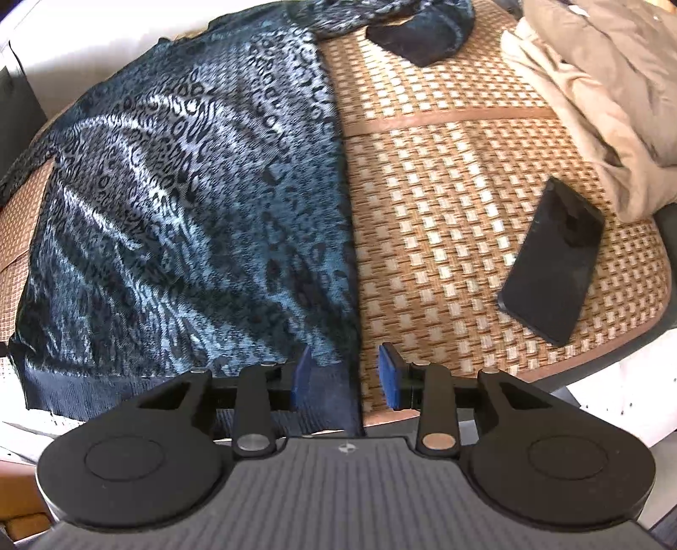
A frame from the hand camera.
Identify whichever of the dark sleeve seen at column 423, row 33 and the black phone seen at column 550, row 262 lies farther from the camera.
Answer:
the dark sleeve
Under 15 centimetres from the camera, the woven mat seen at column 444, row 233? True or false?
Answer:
false
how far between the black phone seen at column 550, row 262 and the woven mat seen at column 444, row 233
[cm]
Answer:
9.1 centimetres
